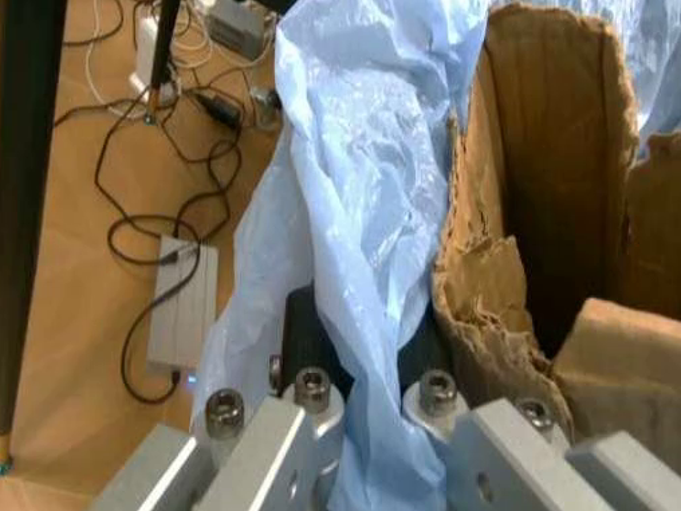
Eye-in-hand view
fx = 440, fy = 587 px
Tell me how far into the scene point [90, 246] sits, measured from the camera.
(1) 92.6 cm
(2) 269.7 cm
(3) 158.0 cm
(1)
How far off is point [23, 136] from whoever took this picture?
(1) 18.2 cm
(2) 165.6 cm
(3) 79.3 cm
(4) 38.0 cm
(4)
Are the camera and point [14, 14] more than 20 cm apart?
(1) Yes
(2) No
(1)
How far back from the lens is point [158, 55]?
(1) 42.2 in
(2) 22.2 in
(1)
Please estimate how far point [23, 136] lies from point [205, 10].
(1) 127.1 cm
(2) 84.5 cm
(1)
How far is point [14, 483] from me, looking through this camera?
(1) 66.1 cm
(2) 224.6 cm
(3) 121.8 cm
(1)
